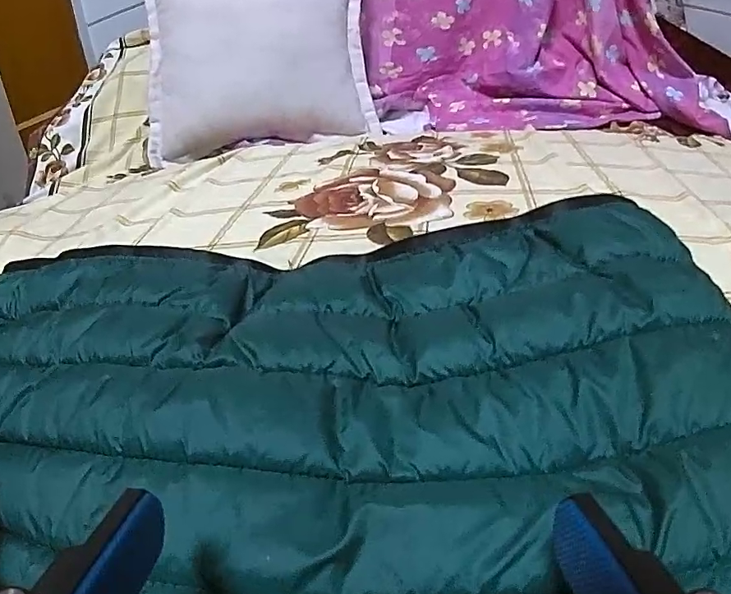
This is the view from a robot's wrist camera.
**Which of the jacket located at (361, 385) and the spot at pixel (83, 294) is the camera farther from?**
spot at pixel (83, 294)

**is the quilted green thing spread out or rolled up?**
It's spread out.

**Estimate the true distance between the spot at pixel (687, 534) and the jacket located at (361, 385). Measure in centimeters. Digits only.**
12

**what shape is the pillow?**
It's roughly square.

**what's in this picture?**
A dark green quilted garment is spread on a bed with a cream floral cover, with a white pillow and a pink flowered cloth behind it and two blue gripper tips in front.

**How far into the scene is the spot at pixel (725, 329), counting from the camera in centimeters? Digits only.**
17

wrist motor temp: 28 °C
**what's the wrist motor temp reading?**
28 °C

